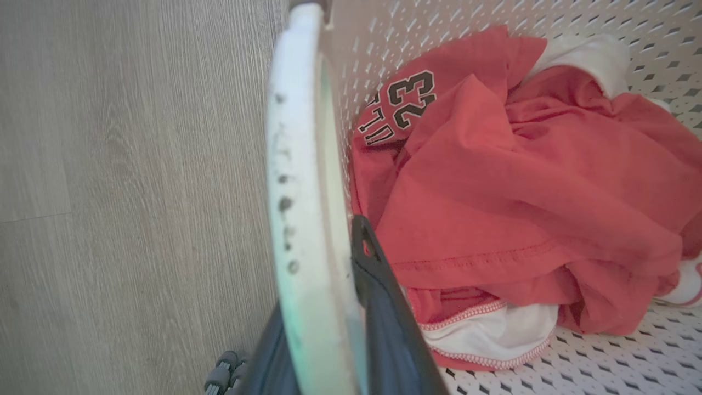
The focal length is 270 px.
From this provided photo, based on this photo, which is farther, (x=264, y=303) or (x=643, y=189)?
(x=264, y=303)

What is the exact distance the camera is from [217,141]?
339mm

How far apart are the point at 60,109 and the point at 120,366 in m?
0.344

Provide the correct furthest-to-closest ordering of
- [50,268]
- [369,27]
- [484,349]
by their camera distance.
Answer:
[50,268] → [484,349] → [369,27]

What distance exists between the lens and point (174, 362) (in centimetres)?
34.4

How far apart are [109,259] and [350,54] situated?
1.311ft

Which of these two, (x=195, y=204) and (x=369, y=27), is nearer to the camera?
(x=369, y=27)

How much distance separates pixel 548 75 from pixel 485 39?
0.055 metres

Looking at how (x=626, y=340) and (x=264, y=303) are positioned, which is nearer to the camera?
(x=626, y=340)

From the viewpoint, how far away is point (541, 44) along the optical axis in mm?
168

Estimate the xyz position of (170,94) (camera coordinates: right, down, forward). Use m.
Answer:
(-0.226, -0.119, 0.333)

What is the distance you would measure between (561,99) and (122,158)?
45.7cm

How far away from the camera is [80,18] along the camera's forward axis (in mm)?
322

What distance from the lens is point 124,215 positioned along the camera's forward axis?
0.331 m

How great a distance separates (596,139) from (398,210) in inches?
5.16

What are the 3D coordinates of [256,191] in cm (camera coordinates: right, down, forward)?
(-12.0, 0.5, 34.6)

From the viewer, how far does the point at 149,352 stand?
341mm

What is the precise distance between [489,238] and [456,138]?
6.1 centimetres

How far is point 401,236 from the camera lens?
14.7 centimetres

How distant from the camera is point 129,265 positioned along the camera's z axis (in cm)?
33.5

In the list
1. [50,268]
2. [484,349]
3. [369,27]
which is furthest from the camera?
[50,268]

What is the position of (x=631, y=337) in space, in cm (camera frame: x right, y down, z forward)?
(18.4, 9.8, 16.1)

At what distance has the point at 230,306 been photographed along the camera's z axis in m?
0.348
